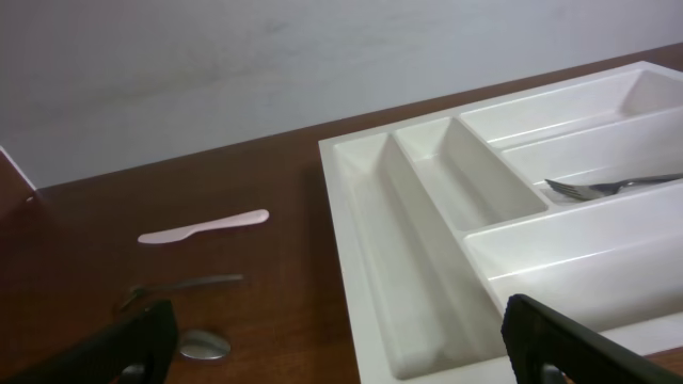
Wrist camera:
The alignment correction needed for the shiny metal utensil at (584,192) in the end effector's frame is 23.9 centimeters right and 7.7 centimeters down.
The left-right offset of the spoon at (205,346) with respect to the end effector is 11.1 centimeters left.
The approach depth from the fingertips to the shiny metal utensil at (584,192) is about 23.5 centimeters.
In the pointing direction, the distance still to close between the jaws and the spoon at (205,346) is 12.5 centimeters.
